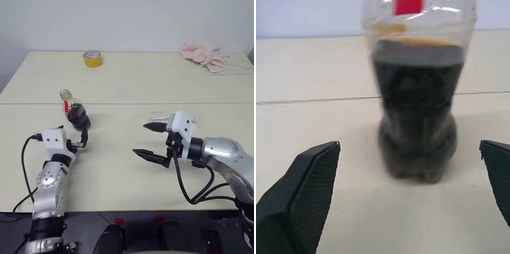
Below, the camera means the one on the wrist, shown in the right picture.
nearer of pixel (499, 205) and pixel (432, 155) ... Pixel (499, 205)
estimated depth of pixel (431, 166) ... 14.0 centimetres
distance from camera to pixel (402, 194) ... 14.6 centimetres
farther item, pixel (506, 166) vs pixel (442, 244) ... Pixel (442, 244)
